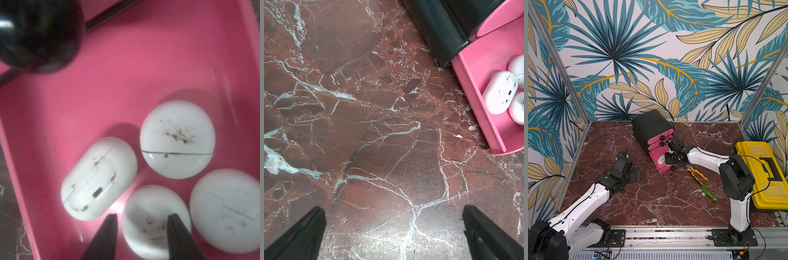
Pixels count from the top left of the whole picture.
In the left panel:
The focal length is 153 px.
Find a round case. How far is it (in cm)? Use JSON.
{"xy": [148, 235], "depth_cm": 10.0}
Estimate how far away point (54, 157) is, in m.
0.135
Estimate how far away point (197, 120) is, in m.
0.094
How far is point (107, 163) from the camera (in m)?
0.103
